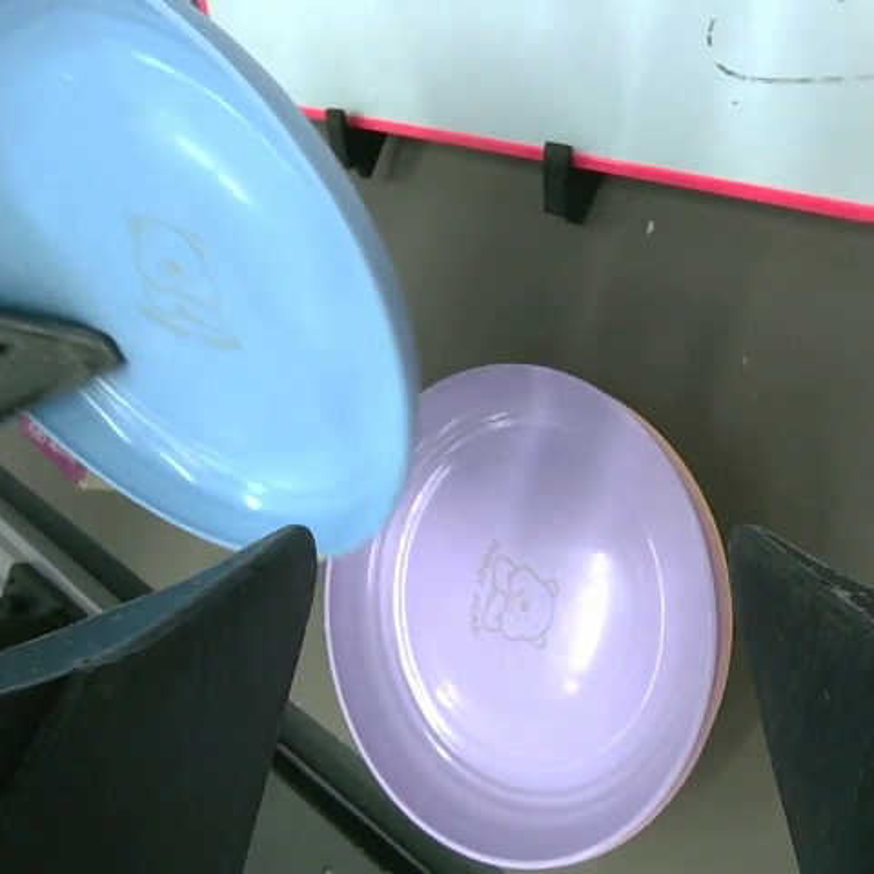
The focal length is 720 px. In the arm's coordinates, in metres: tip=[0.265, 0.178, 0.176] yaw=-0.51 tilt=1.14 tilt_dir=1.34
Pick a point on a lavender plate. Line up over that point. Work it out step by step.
Lavender plate: pixel (525, 656)
Where the gripper would land: (691, 555)
Error right in the picture ≈ -0.089 m
Error up in the picture ≈ -0.041 m
Picture right, in the arm's axes = (cos(yaw), sin(yaw)) = (cos(-0.51), sin(-0.51)) = (0.873, -0.488)
Picture up, in the arm's axes = (-sin(yaw), cos(yaw)) = (0.488, 0.873)
Move = error right × picture right + error up × picture up = -0.089 × (0.873, -0.488) + (-0.041) × (0.488, 0.873) = (-0.098, 0.008) m
Target = tip + move = (0.265, 0.178) + (-0.098, 0.008) = (0.167, 0.186) m
Length of the move = √((-0.098)² + 0.008²) = 0.098 m
Lined up before the move (within 0.02 m)? 0.098 ≥ 0.02, so no
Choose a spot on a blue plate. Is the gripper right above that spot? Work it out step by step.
Blue plate: pixel (152, 199)
Where the gripper would land: (691, 555)
Error right in the picture ≈ -0.116 m
Error up in the picture ≈ 0.101 m
Picture right, in the arm's axes = (cos(yaw), sin(yaw)) = (cos(-0.51), sin(-0.51)) = (0.873, -0.488)
Picture up, in the arm's axes = (-sin(yaw), cos(yaw)) = (0.488, 0.873)
Move = error right × picture right + error up × picture up = -0.116 × (0.873, -0.488) + 0.101 × (0.488, 0.873) = (-0.052, 0.145) m
Target = tip + move = (0.265, 0.178) + (-0.052, 0.145) = (0.213, 0.323) m
Length of the move = √((-0.052)² + 0.145²) = 0.154 m
Lined up (within 0.02 m)? 0.154 ≥ 0.02, so no
